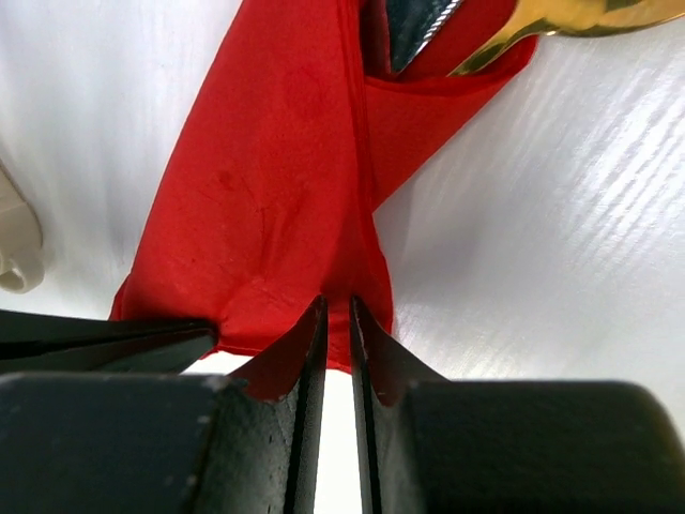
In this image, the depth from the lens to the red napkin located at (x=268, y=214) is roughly 0.132 metres.
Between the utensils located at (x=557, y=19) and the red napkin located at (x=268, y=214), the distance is 0.090 metres.
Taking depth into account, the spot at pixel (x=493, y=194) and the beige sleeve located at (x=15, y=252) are 0.205 metres apart.
